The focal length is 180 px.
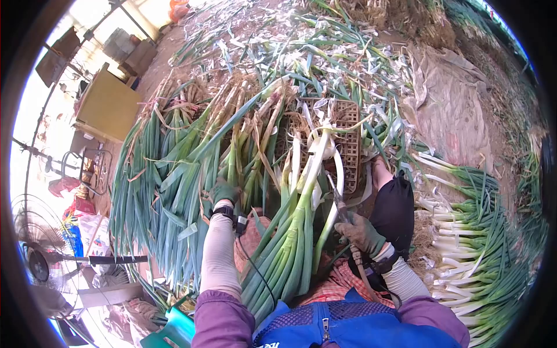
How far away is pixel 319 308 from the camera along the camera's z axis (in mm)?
248

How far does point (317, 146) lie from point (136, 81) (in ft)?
7.712

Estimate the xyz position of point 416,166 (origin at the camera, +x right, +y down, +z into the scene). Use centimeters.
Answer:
(72.0, -6.4, 75.9)

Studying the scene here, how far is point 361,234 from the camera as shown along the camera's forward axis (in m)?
0.356

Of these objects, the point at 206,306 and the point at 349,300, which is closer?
the point at 206,306

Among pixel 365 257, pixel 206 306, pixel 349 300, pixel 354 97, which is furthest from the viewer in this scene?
pixel 354 97

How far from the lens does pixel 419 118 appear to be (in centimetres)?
81.1

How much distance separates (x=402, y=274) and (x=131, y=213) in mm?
983

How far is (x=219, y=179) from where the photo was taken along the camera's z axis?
0.597 m

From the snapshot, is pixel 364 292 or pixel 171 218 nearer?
pixel 364 292

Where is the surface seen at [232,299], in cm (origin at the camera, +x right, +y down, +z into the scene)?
(-8.4, 20.6, 24.3)

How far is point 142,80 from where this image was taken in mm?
1438

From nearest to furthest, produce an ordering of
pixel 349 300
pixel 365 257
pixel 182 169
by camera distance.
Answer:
1. pixel 349 300
2. pixel 365 257
3. pixel 182 169

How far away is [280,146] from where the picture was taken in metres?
0.690

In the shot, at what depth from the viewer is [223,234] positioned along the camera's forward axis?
0.395m

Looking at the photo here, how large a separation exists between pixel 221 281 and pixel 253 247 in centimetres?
17.6

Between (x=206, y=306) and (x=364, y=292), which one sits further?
(x=364, y=292)

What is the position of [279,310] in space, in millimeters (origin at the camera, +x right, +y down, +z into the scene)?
(-6, 292, 317)

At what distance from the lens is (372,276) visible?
353 mm

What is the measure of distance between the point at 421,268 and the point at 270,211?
706 mm

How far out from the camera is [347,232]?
0.372 metres

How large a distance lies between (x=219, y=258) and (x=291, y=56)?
3.924ft

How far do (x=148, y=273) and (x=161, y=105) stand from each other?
3.823 feet
